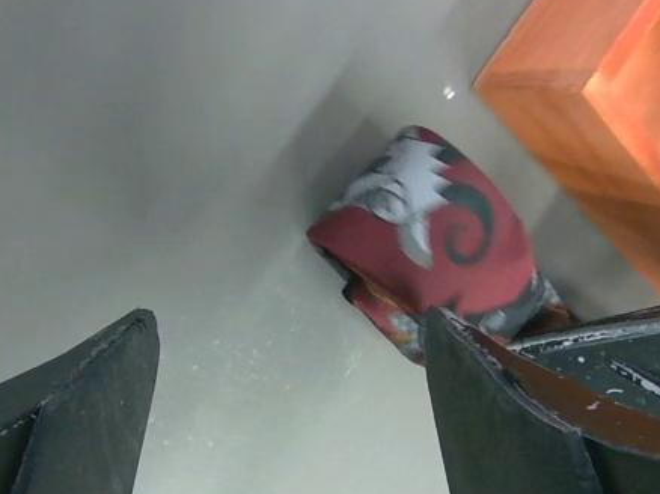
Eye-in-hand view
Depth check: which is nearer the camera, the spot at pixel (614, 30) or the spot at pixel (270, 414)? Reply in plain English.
That would be the spot at pixel (614, 30).

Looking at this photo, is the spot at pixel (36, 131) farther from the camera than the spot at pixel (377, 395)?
no

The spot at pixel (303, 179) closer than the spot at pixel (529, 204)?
yes

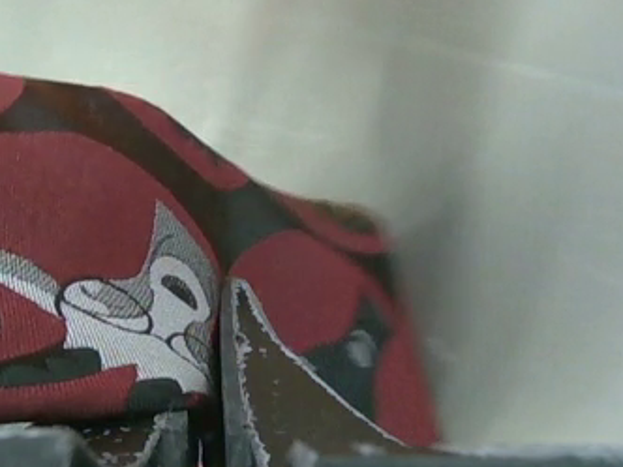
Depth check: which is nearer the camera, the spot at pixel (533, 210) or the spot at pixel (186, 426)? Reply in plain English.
That would be the spot at pixel (186, 426).

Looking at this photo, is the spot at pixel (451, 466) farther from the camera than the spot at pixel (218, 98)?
no

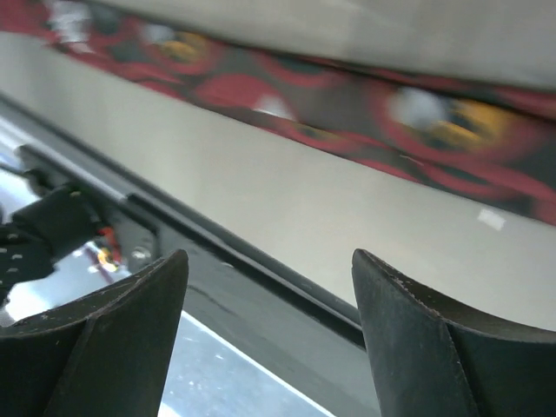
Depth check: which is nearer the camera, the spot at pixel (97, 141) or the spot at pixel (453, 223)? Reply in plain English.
That would be the spot at pixel (453, 223).

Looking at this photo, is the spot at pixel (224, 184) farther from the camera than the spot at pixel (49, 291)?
no

